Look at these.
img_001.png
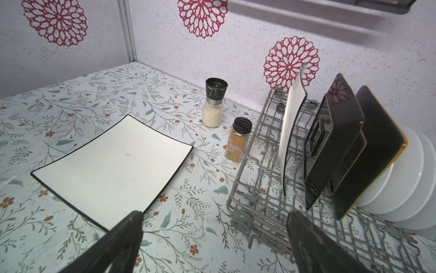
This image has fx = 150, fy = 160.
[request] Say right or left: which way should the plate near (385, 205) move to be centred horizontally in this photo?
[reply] Left
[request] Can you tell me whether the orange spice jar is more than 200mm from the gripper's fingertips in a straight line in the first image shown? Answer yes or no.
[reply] Yes
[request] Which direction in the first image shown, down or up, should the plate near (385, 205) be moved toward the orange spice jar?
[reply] Up
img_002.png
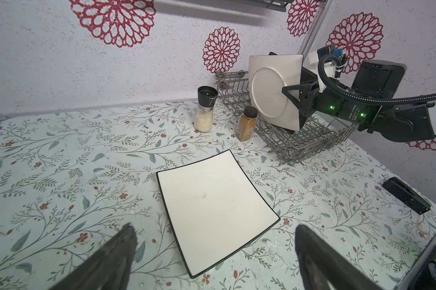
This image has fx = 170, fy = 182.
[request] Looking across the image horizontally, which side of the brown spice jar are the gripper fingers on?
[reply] Left
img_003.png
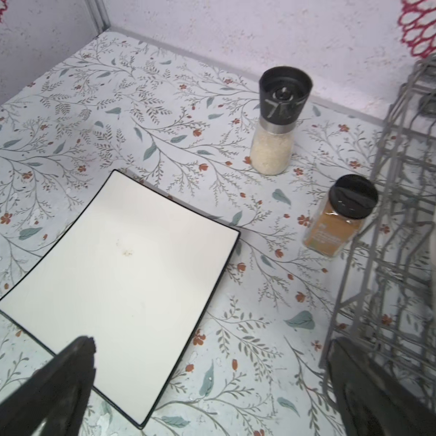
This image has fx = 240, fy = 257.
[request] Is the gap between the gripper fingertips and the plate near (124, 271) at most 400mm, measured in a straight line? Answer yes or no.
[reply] Yes
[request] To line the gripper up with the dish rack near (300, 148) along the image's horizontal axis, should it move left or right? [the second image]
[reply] Right
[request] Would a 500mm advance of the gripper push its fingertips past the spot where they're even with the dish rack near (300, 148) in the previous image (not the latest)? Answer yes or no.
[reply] Yes
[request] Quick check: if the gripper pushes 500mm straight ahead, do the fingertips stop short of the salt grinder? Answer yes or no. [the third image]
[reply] No
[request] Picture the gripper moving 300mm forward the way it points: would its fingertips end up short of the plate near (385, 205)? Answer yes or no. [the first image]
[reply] No
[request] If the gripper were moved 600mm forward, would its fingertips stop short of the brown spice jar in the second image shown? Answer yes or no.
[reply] No
